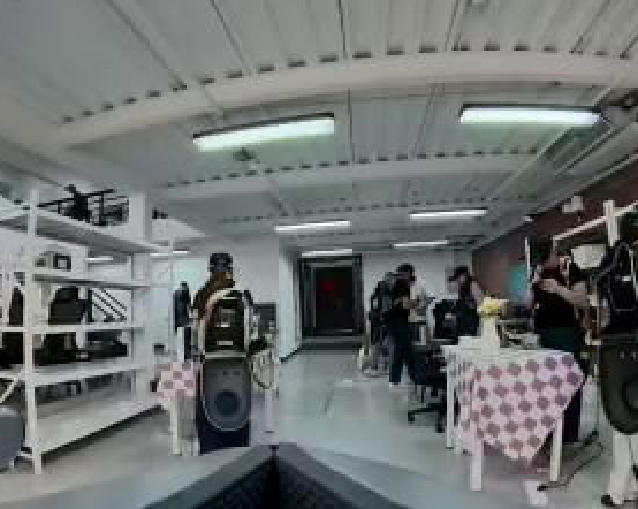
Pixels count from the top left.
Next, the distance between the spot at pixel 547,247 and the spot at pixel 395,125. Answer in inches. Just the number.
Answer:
79.1
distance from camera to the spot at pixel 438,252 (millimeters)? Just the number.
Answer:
5948
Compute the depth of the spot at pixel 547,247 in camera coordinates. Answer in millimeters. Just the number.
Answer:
2311
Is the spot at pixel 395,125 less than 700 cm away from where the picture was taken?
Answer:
yes
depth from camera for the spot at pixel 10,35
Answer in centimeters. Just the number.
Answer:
162.0
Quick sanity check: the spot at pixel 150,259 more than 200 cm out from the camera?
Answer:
yes
